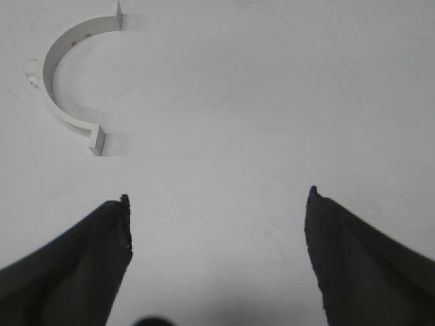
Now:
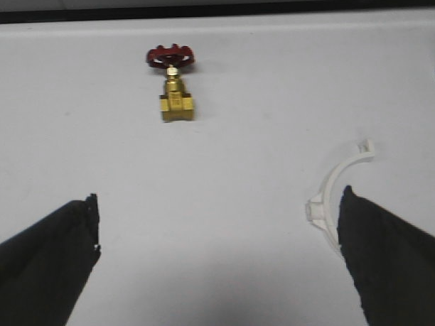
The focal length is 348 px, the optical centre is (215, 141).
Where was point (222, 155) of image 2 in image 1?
[284, 32]
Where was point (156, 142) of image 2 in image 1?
[217, 16]
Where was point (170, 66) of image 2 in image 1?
out of view
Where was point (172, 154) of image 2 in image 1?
[233, 28]
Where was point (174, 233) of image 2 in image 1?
[235, 97]
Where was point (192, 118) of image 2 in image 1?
out of view
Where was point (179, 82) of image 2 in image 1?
out of view
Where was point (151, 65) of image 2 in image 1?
out of view
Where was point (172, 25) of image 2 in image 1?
out of view
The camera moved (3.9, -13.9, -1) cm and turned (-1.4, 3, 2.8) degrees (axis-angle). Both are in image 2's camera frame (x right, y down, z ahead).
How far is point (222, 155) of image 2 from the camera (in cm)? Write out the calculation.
In image 1: (284, 32)
Lens distortion: small
Without the rotation = (284, 32) rotated by (1.4, -3, -2.8) degrees = (260, 21)
Shift in y = 21 − 155 = -134 px
Pixels from centre = 21 − 141 = -120 px
Depth = (focal length × move down − pixels from centre × move ahead) / shift = (348 × (-13.9) − (-120) × (-1)) / (-134) = (-4837.2 − 120) / (-134) = -4957.2 / (-134) = 37.0 cm
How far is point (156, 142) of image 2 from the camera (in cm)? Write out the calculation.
In image 1: (217, 16)
Lens distortion: small
Without the rotation = (217, 16) rotated by (1.4, -3, -2.8) degrees = (192, 7)
Shift in y = 7 − 142 = -135 px
Pixels from centre = 7 − 141 = -134 px
Depth = (focal length × move down − pixels from centre × move ahead) / shift = (348 × (-13.9) − (-134) × (-1)) / (-135) = (-4837.2 − 134) / (-135) = -4971.2 / (-135) = 36.8 cm
